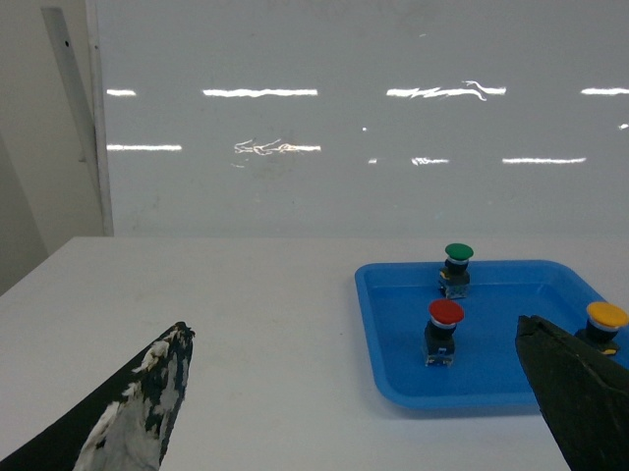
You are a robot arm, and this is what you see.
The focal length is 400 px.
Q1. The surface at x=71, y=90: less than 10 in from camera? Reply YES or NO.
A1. NO.

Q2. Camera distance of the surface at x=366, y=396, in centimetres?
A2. 42.3 cm.

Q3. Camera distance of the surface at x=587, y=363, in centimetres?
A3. 7.8 cm.

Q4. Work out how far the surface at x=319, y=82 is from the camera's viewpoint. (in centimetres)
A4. 70.3 cm.

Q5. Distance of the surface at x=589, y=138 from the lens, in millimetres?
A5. 724 mm.

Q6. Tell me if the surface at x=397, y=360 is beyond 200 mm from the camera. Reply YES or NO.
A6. YES.

